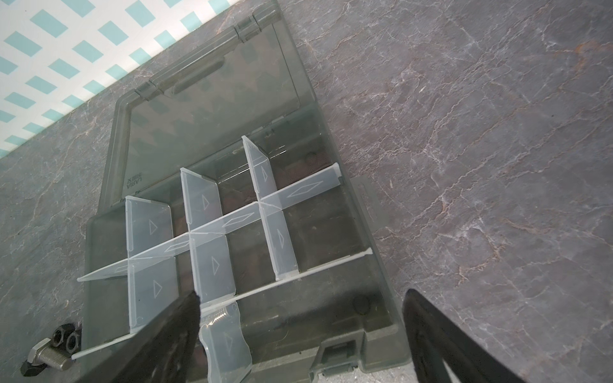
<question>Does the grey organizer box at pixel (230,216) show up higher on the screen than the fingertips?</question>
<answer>yes</answer>
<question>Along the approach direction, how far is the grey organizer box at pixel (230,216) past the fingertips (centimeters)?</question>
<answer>9.8</answer>
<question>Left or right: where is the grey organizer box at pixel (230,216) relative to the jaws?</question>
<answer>left</answer>
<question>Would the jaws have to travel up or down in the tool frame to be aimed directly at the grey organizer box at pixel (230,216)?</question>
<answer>down</answer>
